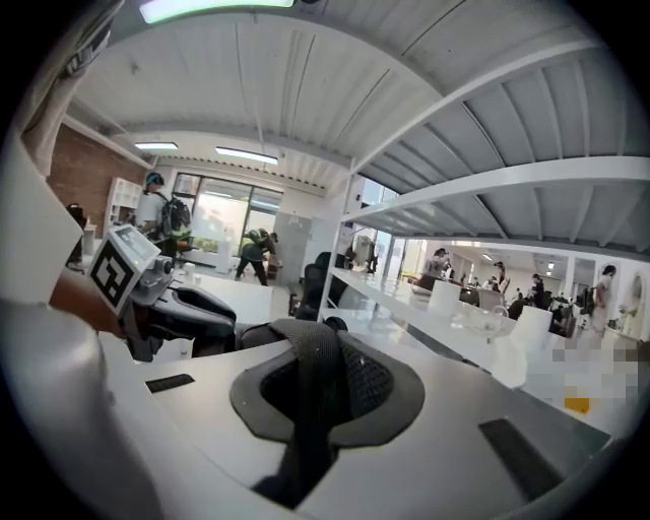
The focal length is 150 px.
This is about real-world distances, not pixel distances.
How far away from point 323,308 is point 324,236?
3.300 m

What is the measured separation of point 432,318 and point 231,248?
449.3 cm

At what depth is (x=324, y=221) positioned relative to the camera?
4.366 meters

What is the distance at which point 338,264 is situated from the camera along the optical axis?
5.062ft

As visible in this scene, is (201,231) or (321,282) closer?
(321,282)

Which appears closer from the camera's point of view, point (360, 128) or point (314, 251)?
point (360, 128)

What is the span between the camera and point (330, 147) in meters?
2.328

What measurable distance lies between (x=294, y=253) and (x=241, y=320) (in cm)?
348.6

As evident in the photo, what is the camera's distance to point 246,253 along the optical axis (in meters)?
2.984

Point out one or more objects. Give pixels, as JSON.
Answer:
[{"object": "black mesh strap", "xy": [311, 406]}]

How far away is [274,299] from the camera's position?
3131mm

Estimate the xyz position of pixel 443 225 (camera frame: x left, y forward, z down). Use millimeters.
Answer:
(-643, 778, -198)

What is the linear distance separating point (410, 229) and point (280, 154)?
10.320ft

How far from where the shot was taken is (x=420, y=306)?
1.648ft

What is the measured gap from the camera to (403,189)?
51.05 inches

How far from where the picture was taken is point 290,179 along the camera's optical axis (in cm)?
400.9

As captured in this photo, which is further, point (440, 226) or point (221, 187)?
point (221, 187)

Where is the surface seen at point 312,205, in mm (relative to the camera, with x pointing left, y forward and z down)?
(619, 4344, -1589)
